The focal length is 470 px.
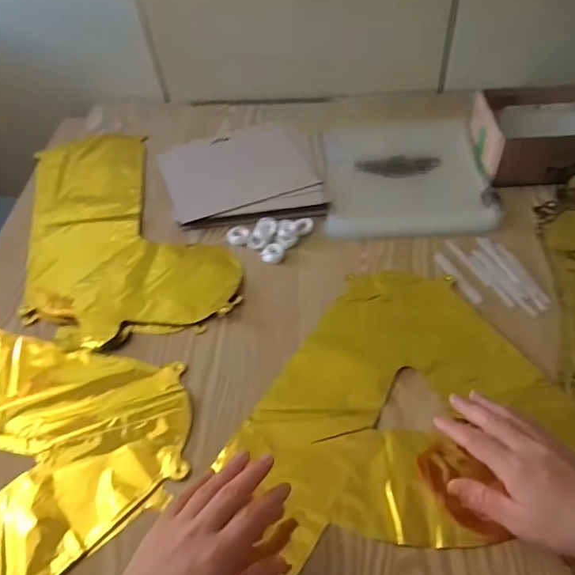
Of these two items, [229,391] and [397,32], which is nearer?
[229,391]

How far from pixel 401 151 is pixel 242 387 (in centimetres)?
43.7

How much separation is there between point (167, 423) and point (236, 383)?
7.5cm

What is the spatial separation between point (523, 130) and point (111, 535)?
0.647m

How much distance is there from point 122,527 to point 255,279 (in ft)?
0.931

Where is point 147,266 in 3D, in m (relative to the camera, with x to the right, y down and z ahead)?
(-0.170, -0.025, 0.581)

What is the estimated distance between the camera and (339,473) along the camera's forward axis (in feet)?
1.301

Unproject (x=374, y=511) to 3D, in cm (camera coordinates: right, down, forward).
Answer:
(7.1, 18.1, 37.2)

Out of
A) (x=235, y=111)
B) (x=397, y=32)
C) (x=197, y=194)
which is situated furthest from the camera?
(x=235, y=111)

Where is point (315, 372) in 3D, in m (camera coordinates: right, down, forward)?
(0.028, 0.086, 0.468)

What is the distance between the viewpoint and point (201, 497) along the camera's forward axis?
1.106 ft

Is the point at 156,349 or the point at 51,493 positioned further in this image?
the point at 156,349

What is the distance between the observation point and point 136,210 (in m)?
0.661

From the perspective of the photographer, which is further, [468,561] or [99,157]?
[99,157]

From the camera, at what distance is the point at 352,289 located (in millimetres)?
536

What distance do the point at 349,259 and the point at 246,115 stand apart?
14.22 inches

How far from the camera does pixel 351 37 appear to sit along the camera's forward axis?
0.738 m

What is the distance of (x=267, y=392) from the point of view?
45.8 cm

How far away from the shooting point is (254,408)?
44.9cm

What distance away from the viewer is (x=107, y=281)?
1.853 ft

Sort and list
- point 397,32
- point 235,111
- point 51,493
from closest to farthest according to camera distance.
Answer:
point 51,493 → point 397,32 → point 235,111

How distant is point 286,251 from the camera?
1.888 feet

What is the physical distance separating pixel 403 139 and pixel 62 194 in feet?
1.659
